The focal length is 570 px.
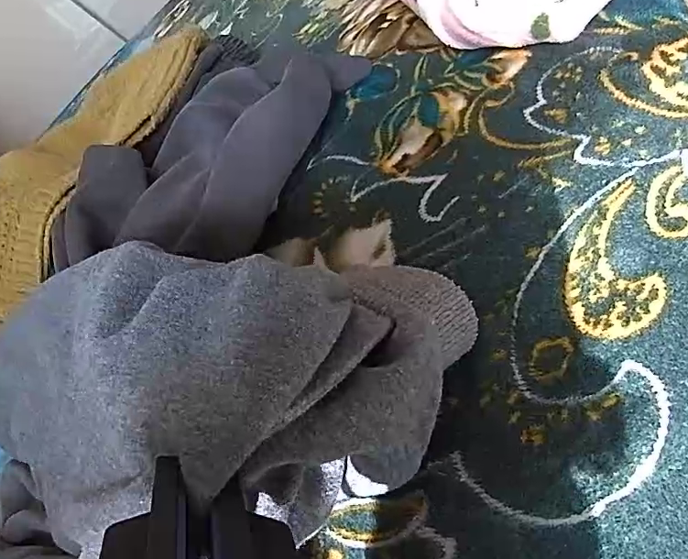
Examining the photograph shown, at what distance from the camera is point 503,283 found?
0.214 meters

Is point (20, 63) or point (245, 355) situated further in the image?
point (20, 63)

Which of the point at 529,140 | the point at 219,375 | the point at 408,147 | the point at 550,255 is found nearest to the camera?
the point at 219,375

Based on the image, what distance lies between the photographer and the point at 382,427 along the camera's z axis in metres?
0.132

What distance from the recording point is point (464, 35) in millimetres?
286

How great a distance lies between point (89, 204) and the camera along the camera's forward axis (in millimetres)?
328

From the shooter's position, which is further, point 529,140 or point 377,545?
point 529,140

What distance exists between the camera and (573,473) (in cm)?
15.6

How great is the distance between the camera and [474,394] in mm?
195

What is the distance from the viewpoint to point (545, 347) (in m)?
0.188

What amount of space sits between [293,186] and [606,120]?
8.05 inches

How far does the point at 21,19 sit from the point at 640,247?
193.7 cm

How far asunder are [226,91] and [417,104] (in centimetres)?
13.7

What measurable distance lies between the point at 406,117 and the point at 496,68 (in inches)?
2.49

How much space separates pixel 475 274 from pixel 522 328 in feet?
0.114

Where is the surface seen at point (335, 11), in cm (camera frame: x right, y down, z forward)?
(0.6, -25.6, 50.0)

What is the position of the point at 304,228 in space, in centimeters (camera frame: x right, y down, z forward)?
(-2.2, -2.9, 32.3)

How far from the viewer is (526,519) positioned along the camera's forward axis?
15.6 cm

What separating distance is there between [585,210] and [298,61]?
22.3cm

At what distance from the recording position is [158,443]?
0.114 m

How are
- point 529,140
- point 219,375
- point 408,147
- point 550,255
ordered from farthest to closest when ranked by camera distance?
1. point 408,147
2. point 529,140
3. point 550,255
4. point 219,375

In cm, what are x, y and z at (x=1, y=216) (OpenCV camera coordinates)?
(-26.4, -5.5, 37.9)

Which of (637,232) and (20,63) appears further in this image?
(20,63)
